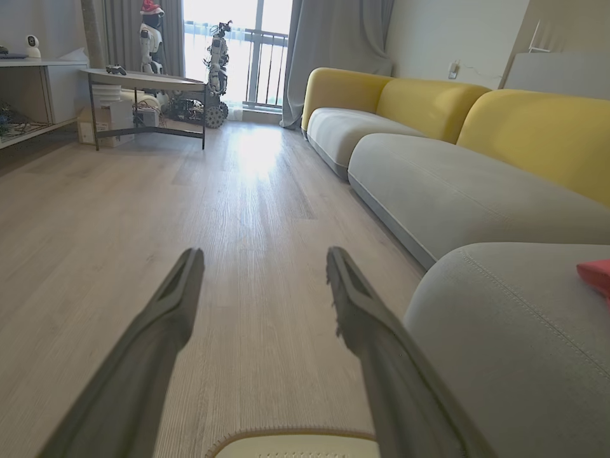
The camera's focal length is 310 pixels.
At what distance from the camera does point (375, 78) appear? 279 centimeters
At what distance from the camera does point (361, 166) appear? 165 centimeters
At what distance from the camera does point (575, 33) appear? 176 centimeters
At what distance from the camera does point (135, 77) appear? 179 centimeters
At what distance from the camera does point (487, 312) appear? 53 centimeters
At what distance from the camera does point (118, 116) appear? 192 centimeters
